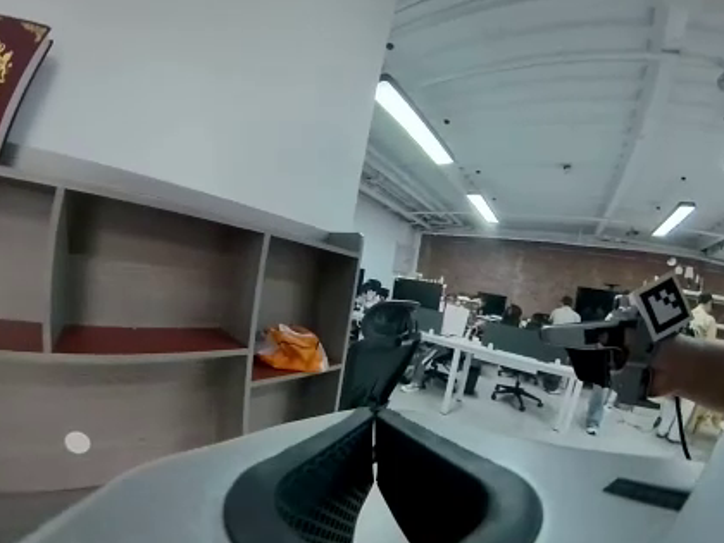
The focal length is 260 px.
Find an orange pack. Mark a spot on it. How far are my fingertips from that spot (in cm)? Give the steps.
Where the fingertips would meet: pixel (388, 400), depth ≈ 11.0 cm
Orange pack: pixel (288, 349), depth ≈ 53.1 cm
Ahead = object depth - fingertip depth = 53.1 - 11.0 = 42.1 cm
Right of the fingertips ≈ -18.2 cm
Down from the fingertips ≈ 9.2 cm
Straight-line distance = √(ahead² + right² + down²) = √(42.1² + (-18.2)² + 9.2²) = 46.8 cm
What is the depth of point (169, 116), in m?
0.361
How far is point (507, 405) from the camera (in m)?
2.813
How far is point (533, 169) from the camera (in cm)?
279.0
